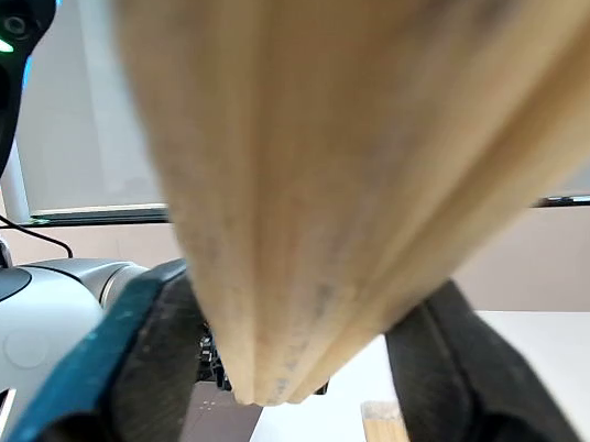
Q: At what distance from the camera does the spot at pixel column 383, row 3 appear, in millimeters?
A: 34 millimeters
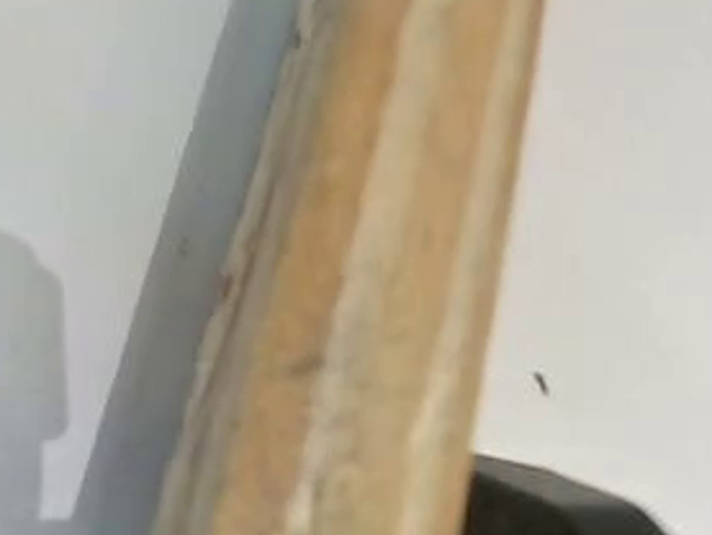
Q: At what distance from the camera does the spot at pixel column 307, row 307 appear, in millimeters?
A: 83 millimeters
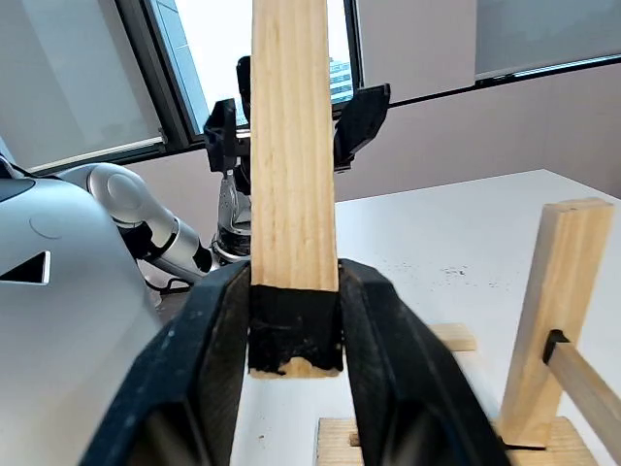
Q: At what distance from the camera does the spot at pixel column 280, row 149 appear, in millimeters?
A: 106 millimeters
